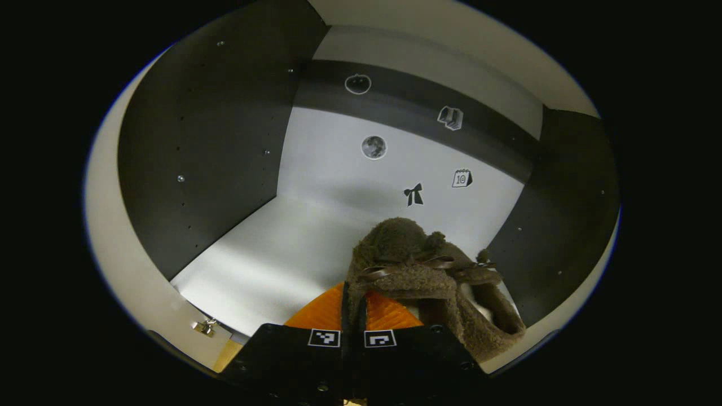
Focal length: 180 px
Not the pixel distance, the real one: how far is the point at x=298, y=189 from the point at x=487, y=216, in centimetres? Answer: 38.1 centimetres
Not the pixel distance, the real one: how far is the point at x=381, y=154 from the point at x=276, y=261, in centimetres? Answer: 22.9 centimetres
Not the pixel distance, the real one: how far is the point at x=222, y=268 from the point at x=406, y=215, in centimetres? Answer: 30.2 centimetres
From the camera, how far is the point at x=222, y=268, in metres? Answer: 0.148 metres
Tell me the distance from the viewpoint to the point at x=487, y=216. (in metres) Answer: 0.304 metres
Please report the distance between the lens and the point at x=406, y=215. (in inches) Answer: 12.6 inches
